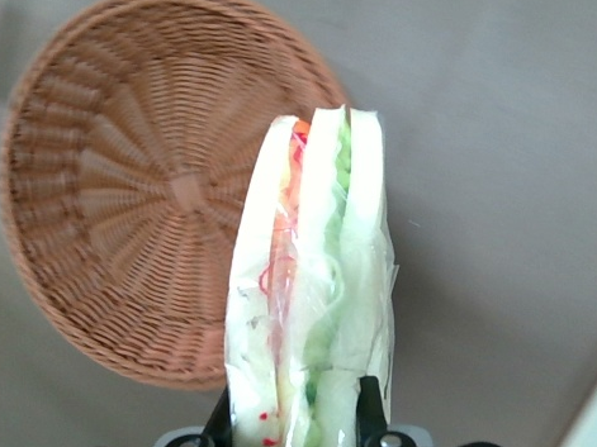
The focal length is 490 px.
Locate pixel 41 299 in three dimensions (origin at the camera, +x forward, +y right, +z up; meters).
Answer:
(0.399, -0.201, -0.060)

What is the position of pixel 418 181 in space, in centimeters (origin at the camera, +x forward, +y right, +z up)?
(36.8, 9.2, 3.2)

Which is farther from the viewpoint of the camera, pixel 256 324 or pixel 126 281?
pixel 126 281

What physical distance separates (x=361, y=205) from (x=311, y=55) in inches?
8.36

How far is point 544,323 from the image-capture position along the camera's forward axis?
35.1 centimetres

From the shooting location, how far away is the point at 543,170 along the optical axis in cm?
34.3

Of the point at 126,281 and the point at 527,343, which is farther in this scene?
the point at 126,281

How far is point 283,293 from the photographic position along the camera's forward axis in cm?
13.2

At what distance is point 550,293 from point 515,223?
0.058m

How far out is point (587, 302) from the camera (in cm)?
34.2

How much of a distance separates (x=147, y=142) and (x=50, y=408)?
27.4 centimetres

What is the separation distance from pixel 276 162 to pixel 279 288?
42 millimetres

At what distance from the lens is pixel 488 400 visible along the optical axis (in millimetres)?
367

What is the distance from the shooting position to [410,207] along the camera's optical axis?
1.219 feet

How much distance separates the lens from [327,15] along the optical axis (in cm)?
37.6

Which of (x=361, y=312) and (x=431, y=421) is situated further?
(x=431, y=421)

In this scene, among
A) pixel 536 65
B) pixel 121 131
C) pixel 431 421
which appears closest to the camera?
pixel 536 65

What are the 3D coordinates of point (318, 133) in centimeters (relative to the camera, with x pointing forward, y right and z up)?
(15.5, 0.7, 2.8)

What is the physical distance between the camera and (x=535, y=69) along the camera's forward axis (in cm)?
33.8

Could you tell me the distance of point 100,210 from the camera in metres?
0.430

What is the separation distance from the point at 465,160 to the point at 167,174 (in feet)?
0.779

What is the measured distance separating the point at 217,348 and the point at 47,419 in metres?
0.218

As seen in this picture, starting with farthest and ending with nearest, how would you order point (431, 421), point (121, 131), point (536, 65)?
1. point (121, 131)
2. point (431, 421)
3. point (536, 65)
